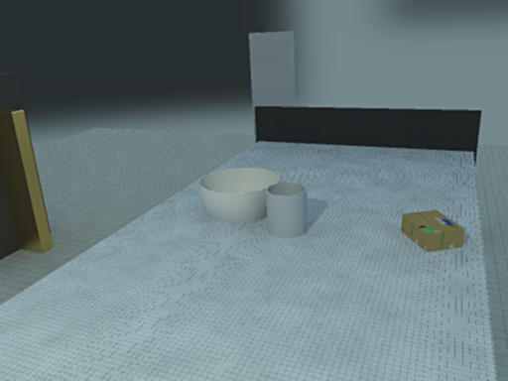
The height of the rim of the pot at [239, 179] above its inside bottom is 7.8 cm.
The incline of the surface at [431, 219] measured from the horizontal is 0 deg.
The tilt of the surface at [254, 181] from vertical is 12 deg.
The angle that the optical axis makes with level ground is 20 deg.
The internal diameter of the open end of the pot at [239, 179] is 18.5 cm.
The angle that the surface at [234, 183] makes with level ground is 77 deg.
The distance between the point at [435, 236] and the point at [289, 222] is 27.7 cm.
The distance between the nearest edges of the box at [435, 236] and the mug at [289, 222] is 19.2 cm.
